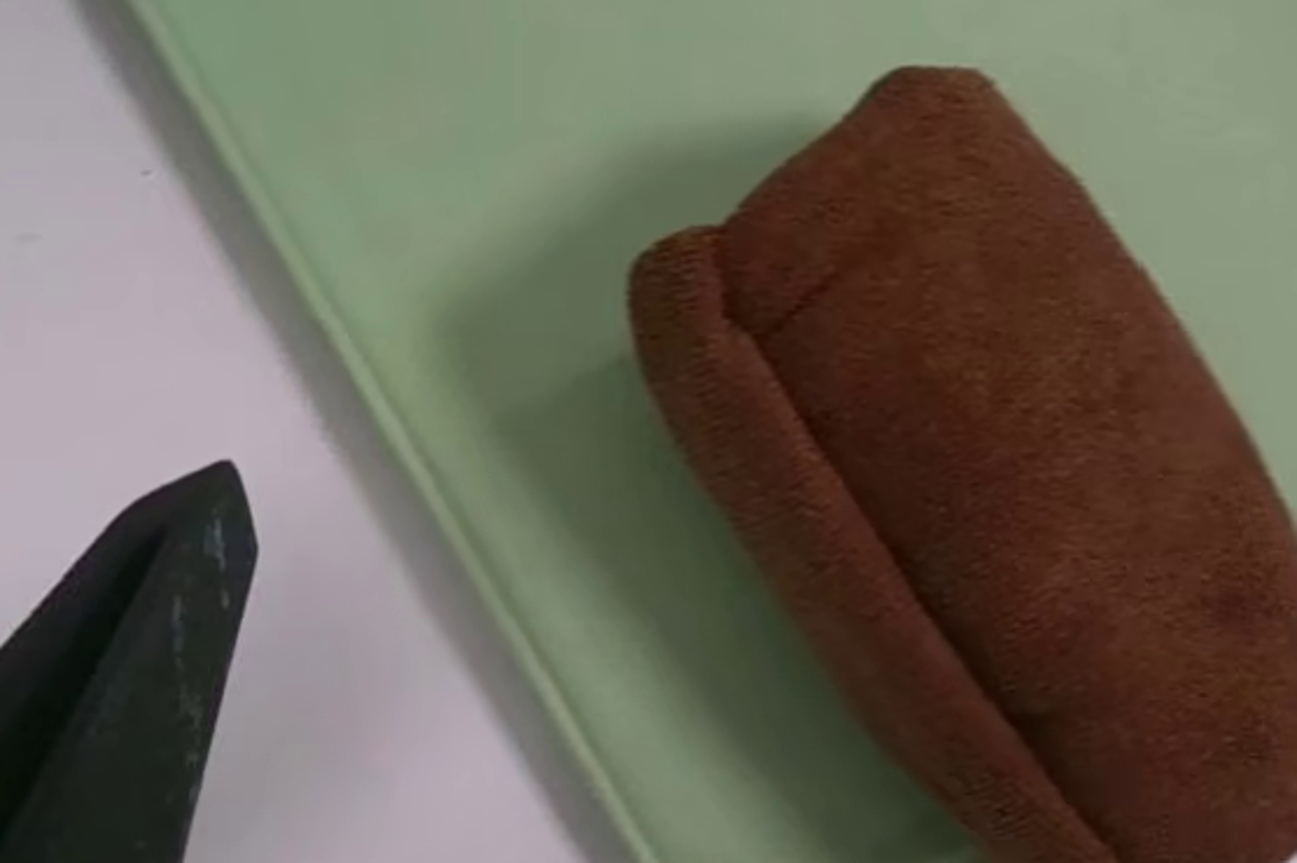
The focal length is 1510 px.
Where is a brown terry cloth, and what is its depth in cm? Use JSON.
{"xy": [945, 414], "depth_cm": 20.7}
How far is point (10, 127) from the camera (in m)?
0.250
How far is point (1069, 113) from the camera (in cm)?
28.4
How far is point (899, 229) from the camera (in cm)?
20.9
